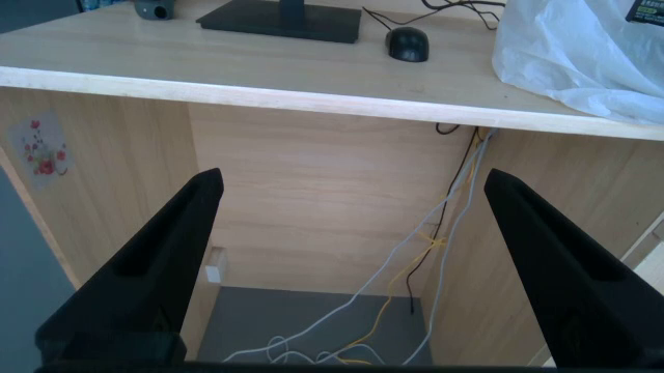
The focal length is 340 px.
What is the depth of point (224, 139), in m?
0.843
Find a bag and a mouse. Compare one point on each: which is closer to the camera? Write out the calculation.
Bag: pixel (582, 57), depth: about 31.4 cm
Mouse: pixel (407, 40), depth: about 41.2 cm
Depths: 31.4 < 41.2
Closer to the camera: bag
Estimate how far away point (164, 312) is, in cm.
8.5
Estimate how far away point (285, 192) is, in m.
0.945
